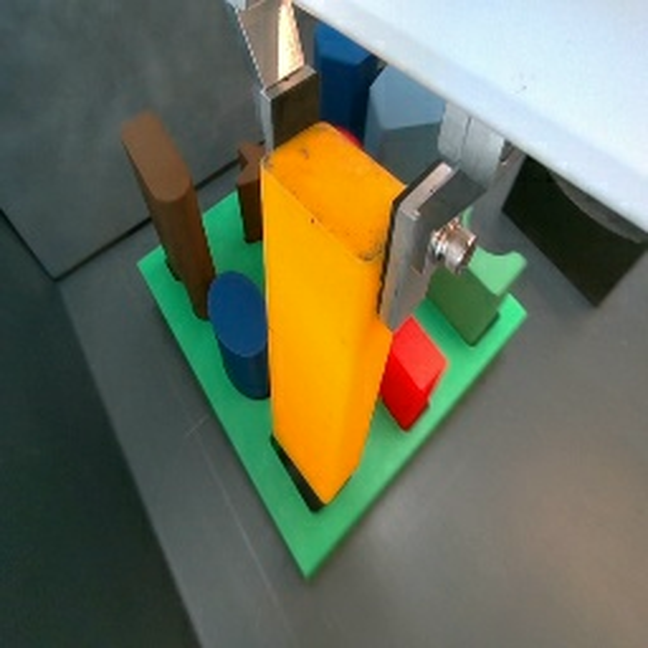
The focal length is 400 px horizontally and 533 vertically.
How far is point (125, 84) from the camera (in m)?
0.382
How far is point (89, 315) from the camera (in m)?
0.370
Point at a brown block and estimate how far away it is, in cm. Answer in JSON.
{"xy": [163, 175], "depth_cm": 23.2}
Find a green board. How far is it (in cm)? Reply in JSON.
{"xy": [312, 537], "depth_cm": 25.4}
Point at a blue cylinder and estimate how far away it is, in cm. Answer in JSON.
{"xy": [236, 310], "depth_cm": 25.8}
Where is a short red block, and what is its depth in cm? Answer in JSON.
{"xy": [416, 363], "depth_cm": 24.5}
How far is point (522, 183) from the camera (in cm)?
39.5
